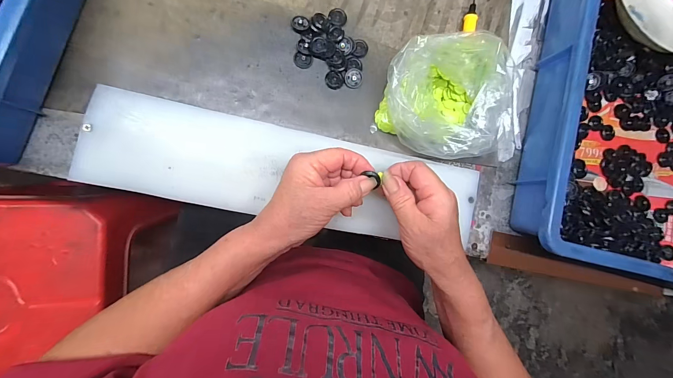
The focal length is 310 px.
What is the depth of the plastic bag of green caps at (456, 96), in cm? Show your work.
Edge pixels: (383, 96), (513, 96)
True size ~ 13.8 cm
Size in pixels = 513 - 383 = 130 px
Depth = focal length * true size / size in pixels = 310 * 13.8 / 130 = 32.9 cm
